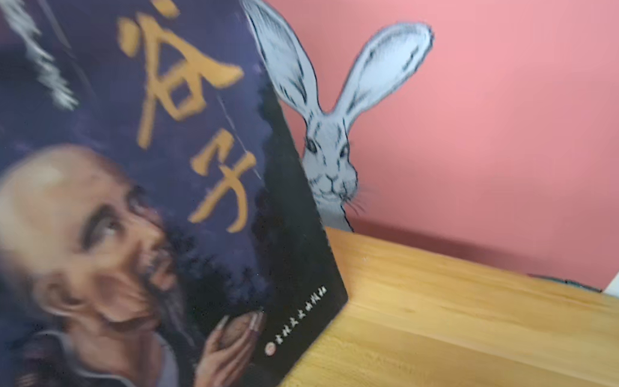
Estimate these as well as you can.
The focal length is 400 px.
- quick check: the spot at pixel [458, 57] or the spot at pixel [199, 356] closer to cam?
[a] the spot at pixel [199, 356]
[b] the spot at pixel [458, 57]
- a
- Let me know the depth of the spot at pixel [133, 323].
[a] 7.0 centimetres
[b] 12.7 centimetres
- b
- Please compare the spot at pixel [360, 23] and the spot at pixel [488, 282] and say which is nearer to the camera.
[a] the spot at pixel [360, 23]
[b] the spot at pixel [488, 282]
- b
